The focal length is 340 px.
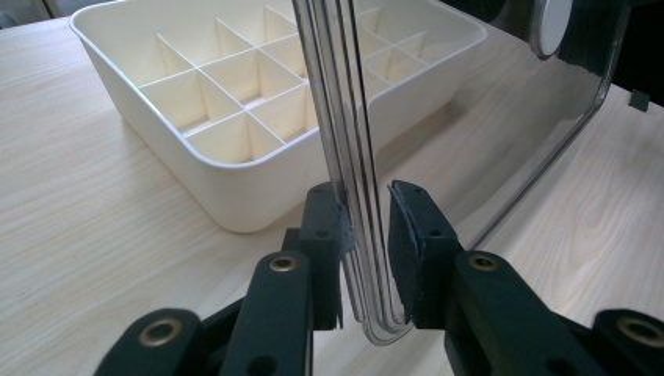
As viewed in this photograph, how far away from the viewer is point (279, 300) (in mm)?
60

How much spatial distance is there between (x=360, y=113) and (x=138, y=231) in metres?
0.205

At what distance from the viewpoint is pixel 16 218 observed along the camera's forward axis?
0.715ft

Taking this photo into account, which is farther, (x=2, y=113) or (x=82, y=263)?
(x=2, y=113)

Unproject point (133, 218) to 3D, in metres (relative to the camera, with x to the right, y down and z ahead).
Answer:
(-0.134, 0.020, 0.229)

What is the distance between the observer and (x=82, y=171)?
0.247 m

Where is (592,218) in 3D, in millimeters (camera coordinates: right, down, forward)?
(221, 26, 286)

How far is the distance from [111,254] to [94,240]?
1.7 centimetres

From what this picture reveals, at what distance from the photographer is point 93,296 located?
0.195m

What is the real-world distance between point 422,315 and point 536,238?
0.231 meters

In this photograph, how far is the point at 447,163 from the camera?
30.5cm

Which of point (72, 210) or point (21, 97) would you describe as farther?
point (21, 97)

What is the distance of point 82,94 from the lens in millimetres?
297

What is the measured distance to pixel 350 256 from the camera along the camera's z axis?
3.72 inches

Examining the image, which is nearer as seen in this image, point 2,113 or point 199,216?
point 199,216

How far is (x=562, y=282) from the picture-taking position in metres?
0.243

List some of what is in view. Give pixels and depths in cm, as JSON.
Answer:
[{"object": "tray", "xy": [204, 166], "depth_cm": 17.1}]

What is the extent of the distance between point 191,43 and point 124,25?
57 mm
